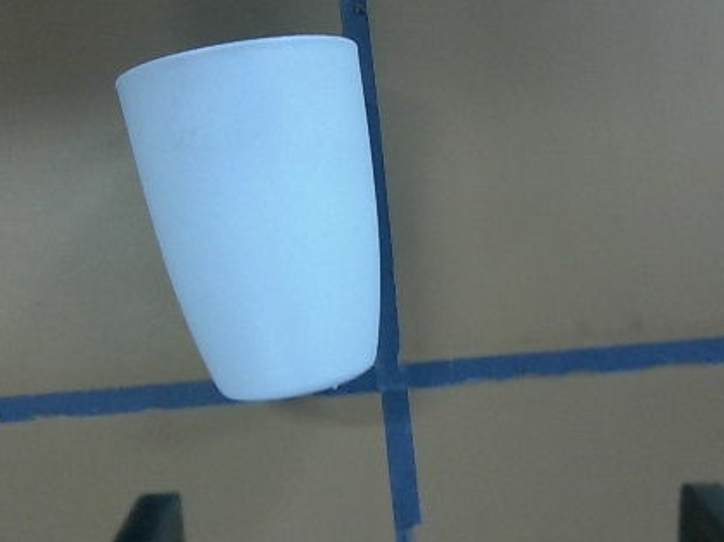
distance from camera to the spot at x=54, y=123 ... 303 mm.
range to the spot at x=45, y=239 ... 303 mm.
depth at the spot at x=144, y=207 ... 302 mm.
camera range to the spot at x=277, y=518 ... 301 mm.
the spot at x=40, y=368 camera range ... 304 mm.
